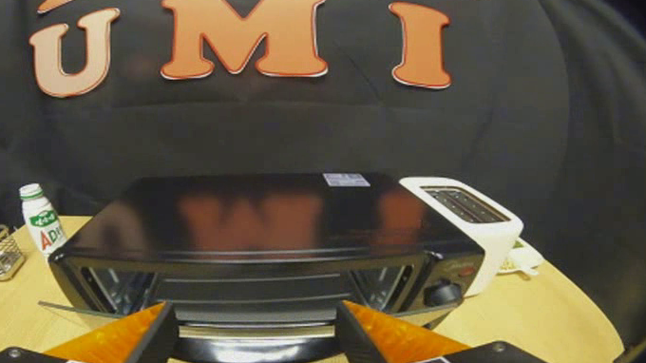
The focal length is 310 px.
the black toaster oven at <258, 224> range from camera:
0.243 meters.
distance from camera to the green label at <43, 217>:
0.312 meters.
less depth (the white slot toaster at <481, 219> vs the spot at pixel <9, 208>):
The white slot toaster at <481, 219>.
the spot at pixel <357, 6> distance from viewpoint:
0.586 meters.
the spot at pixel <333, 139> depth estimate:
0.696 meters.
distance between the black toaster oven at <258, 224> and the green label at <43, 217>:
0.369 meters.
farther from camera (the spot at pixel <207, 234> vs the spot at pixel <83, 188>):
The spot at pixel <83, 188>.
